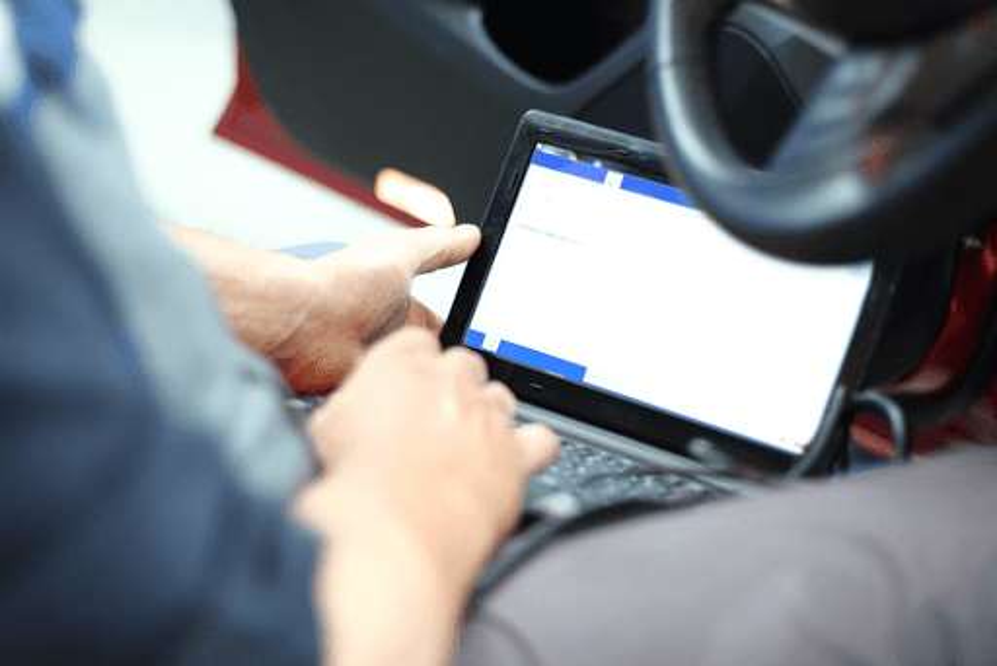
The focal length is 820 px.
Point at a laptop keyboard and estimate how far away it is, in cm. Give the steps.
Pixel: (604, 481)
Endpoints: (530, 480), (709, 489)
Span in pixels = sqrt((709 - 530)^2 + (489 - 480)^2) = 179 px
Physical span: about 14.2 cm
Depth = focal length * physical span / span in pixels = 820 * 14.2 / 179 = 65.1 cm
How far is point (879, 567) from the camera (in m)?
0.41
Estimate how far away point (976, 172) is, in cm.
37.1
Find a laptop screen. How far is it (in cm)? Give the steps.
Pixel: (663, 304)
Endpoints: (503, 238), (838, 370)
Span in pixels = sqrt((838 - 503)^2 + (370 - 238)^2) = 360 px
Physical span: about 32.2 cm
Depth = focal length * physical span / span in pixels = 820 * 32.2 / 360 = 73.3 cm
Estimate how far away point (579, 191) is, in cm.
75.1
